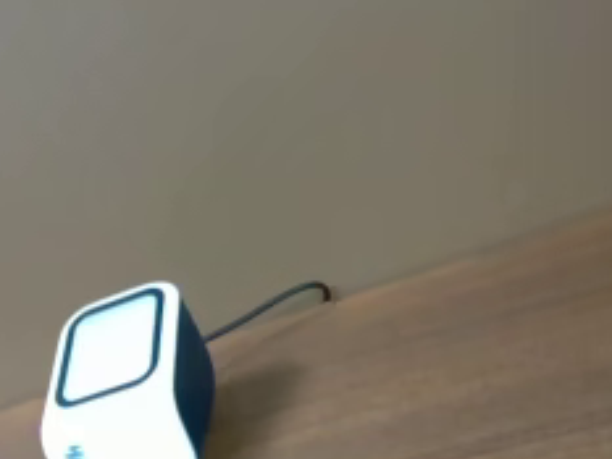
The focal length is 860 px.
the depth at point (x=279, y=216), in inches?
24.5 in
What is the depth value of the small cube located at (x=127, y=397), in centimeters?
47.9 cm
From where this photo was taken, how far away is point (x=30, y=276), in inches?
25.9 in
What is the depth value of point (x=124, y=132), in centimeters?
60.8 cm
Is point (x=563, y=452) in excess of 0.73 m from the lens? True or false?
false
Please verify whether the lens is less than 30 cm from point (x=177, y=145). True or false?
false
